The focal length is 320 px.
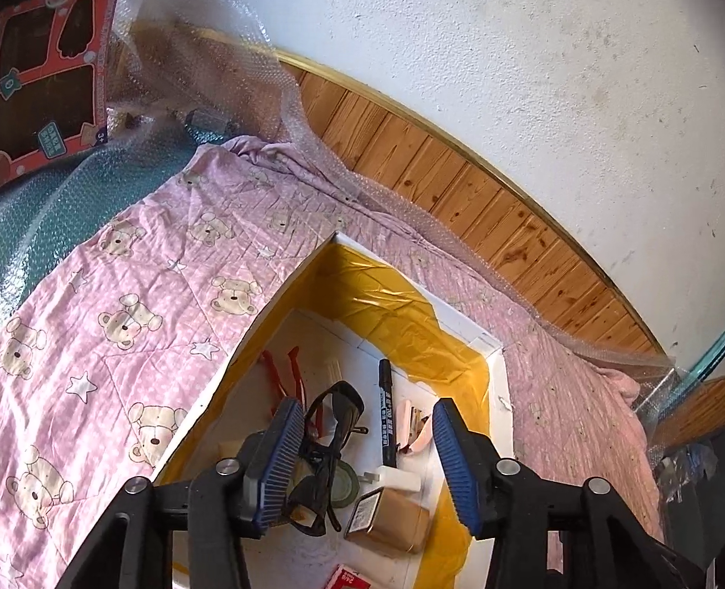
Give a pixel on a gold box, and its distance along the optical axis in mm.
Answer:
[398, 522], 221 mm

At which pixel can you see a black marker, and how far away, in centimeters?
(385,412), 33.2 centimeters

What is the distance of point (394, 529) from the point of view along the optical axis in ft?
0.706

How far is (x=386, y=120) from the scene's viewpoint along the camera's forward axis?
1.868 ft

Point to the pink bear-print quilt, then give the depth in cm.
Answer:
[121, 307], 26.1 cm

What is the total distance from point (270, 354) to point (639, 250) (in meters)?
0.878

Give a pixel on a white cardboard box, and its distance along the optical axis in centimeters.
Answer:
(499, 379), 29.9 centimeters

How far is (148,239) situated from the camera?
33.6cm

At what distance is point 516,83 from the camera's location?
1.563 feet

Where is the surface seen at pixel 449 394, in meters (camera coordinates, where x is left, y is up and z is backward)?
(-0.109, -0.123, -0.377)

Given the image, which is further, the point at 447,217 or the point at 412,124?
the point at 447,217

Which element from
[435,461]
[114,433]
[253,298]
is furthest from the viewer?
[253,298]

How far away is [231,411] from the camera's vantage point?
0.844ft

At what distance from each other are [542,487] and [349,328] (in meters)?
0.320

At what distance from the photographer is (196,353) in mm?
280

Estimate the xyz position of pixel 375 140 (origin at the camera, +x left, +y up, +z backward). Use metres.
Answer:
(-0.025, 0.311, -0.598)

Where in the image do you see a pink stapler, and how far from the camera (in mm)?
(416, 427), 325 mm

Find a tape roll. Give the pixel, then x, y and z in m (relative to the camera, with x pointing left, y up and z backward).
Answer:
[345,482], at (0.016, -0.169, -0.257)

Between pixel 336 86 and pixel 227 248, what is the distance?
0.395m

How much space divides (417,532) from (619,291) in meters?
0.834

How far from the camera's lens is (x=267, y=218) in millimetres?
487

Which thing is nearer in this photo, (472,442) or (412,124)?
(472,442)

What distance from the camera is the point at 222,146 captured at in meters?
0.506
